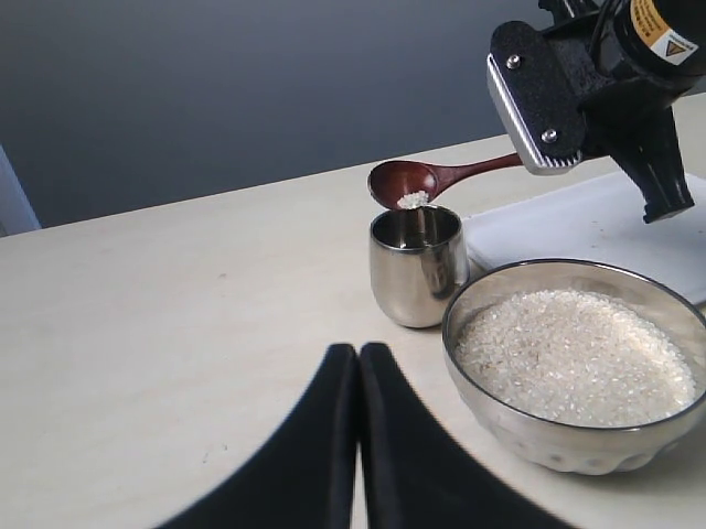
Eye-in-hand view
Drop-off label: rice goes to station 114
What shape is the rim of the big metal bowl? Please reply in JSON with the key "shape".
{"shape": "round"}

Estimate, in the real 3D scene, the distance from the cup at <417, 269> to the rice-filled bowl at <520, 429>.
~5.7 inches

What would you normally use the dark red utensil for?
scooping or stirring food

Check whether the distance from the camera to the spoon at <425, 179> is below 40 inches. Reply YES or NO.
YES

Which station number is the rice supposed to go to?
station 114

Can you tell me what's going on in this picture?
A black gripper holds a dark red spoon with a bit of rice over a small metal cup, with a metal bowl of rice beside it on a pale table.

